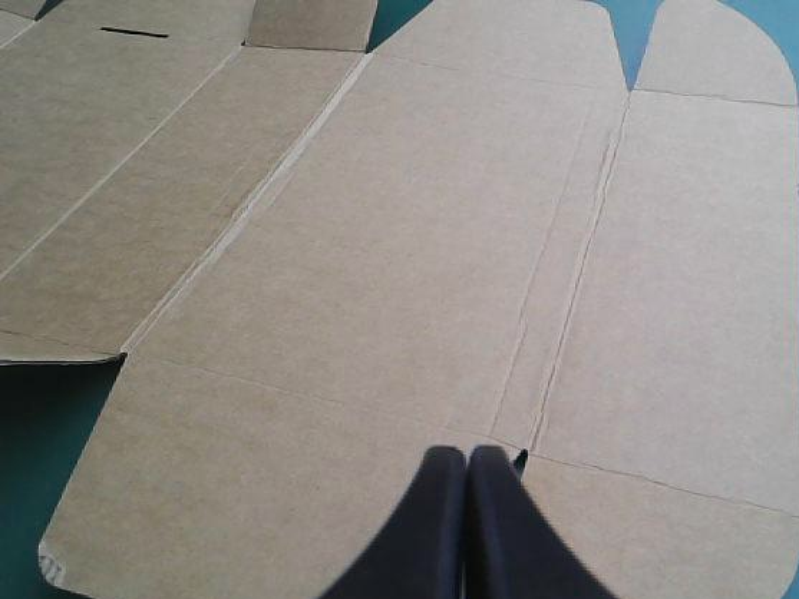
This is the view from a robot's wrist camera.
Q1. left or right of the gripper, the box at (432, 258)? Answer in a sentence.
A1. The box at (432, 258) lies to the gripper's left.

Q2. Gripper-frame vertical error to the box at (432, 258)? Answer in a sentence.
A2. The gripper should go 2.7 cm down.

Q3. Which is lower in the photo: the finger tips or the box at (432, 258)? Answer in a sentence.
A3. The finger tips are lower in the photo.

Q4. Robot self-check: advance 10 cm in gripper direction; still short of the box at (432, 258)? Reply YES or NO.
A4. YES

